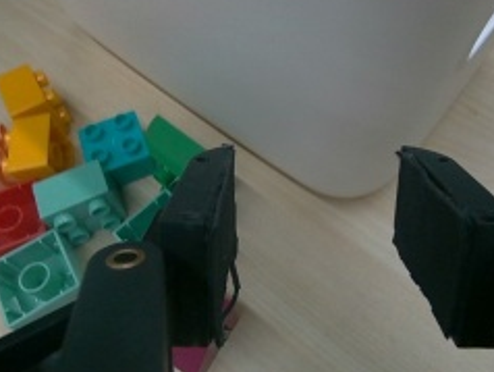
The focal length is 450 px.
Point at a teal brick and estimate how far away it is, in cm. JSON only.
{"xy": [81, 208], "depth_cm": 20.4}
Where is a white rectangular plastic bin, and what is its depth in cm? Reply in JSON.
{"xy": [306, 13], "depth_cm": 12.9}
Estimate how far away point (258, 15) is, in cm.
14.5
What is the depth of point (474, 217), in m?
0.07
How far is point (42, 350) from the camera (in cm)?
6.3
